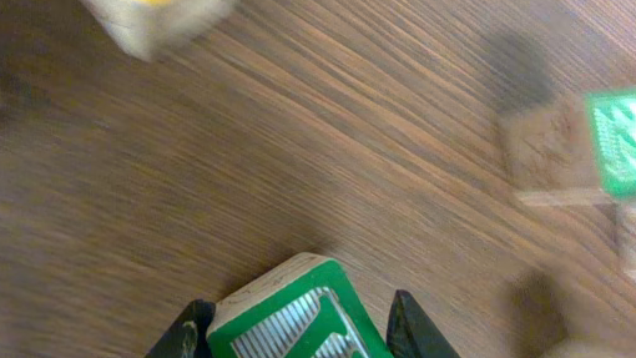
Range to the point at x=450, y=106 (inches)? Reply in plain English.
Answer:
In this image, the depth of the point at x=450, y=106 is roughly 5.6 in.
Work out which of the point at x=223, y=288 and the point at x=442, y=196 is closer to the camera. Reply in plain English.
Answer:
In this photo, of the point at x=223, y=288 and the point at x=442, y=196, the one closer to the camera is the point at x=223, y=288.
Which is nearest the camera out of the point at x=596, y=14 and the point at x=223, y=174? Reply in plain English.
Answer:
Measured from the camera, the closer of the point at x=596, y=14 and the point at x=223, y=174 is the point at x=223, y=174.
How far back from the lens is the point at x=87, y=206 (inches)? Reply in plain English.
Answer:
The photo places the point at x=87, y=206 at a depth of 3.7 in.
depth of the point at x=495, y=137
Give it in inches. Reply in plain English.
Answer:
From where the picture was taken, the point at x=495, y=137 is about 5.9 in away.
